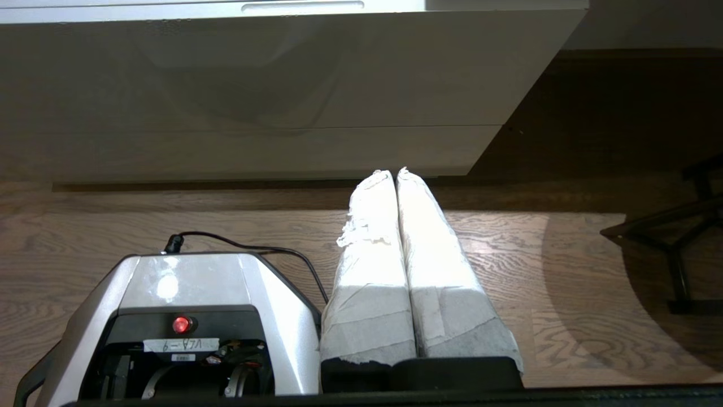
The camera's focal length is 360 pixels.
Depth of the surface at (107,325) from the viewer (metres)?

The depth is 0.605 metres.

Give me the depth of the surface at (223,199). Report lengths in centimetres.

The surface at (223,199) sits about 91.3 centimetres away.

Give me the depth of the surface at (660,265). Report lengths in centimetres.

It's roughly 86.4 centimetres from the lens.

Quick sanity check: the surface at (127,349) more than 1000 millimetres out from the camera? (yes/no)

No

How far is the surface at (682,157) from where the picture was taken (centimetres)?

Approximately 91.1 centimetres.

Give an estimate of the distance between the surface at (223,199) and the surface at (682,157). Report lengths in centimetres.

approx 116.1 centimetres

